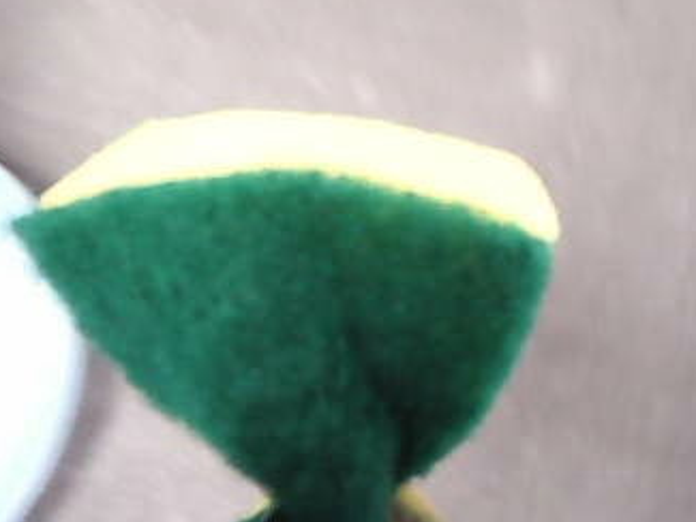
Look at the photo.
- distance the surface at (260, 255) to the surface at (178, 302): 1.1 centimetres
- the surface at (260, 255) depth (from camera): 11.5 centimetres
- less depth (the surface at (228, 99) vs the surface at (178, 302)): the surface at (178, 302)
